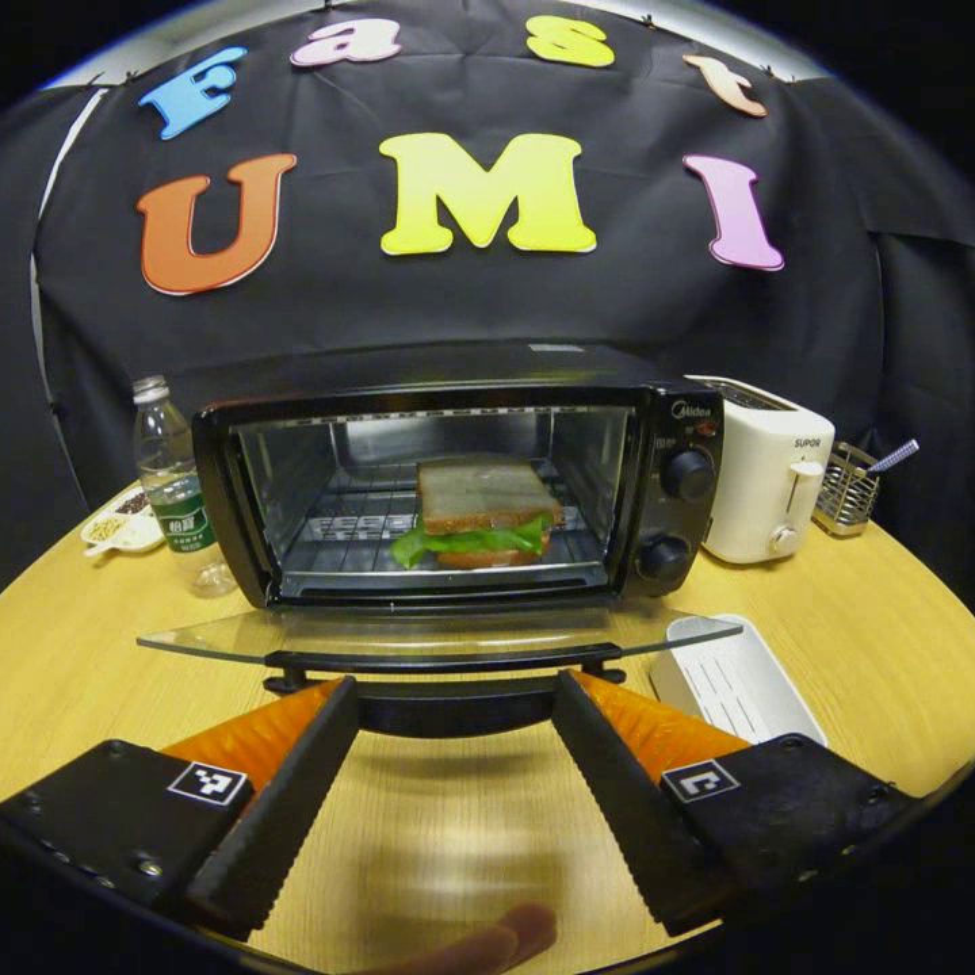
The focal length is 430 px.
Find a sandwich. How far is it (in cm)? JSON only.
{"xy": [486, 505], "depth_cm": 28.0}
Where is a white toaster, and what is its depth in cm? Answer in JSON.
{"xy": [775, 435], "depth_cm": 26.6}
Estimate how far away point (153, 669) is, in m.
0.25
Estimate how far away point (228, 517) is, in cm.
25.4
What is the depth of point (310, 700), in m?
0.12
